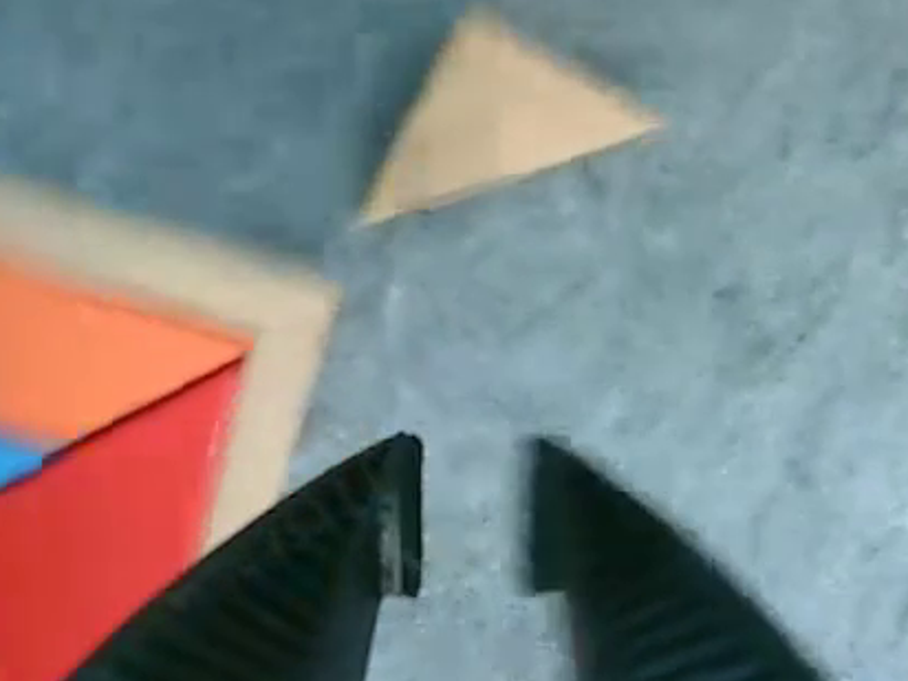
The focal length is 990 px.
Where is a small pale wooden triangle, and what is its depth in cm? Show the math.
Pixel: (505, 113)
Endpoints: (459, 23), (511, 177)
Size in pixels = √((511 − 459)² + (177 − 23)²) = 163 px
Physical size ≈ 2.4 cm
Distance = focal length × physical size ÷ size in pixels = 990 × 2.4 ÷ 163 = 14.6 cm
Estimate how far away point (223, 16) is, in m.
0.151
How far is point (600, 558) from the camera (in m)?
0.104
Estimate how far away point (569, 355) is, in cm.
16.5
